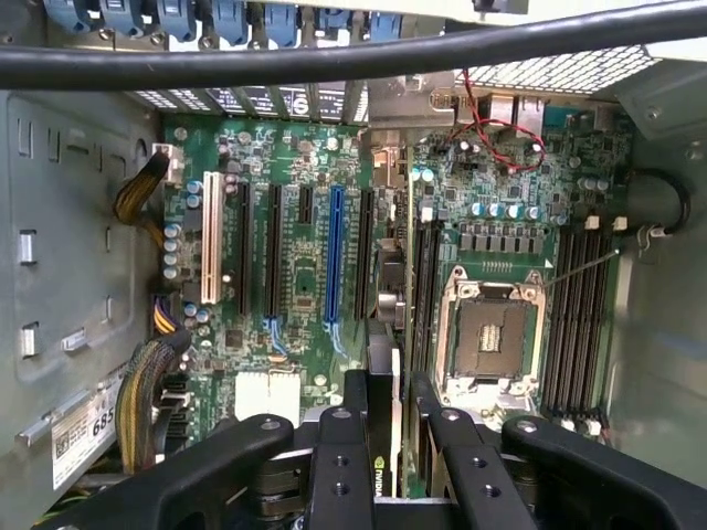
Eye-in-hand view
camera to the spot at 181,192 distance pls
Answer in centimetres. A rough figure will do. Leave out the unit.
29
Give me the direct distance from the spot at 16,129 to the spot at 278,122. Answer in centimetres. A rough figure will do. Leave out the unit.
16
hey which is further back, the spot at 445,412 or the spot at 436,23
spot at 436,23
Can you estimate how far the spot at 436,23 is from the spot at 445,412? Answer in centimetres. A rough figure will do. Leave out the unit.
15
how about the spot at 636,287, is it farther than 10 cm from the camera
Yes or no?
Yes.
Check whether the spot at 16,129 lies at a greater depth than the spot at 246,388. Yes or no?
No.
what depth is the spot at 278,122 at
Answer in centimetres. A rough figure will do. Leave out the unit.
29
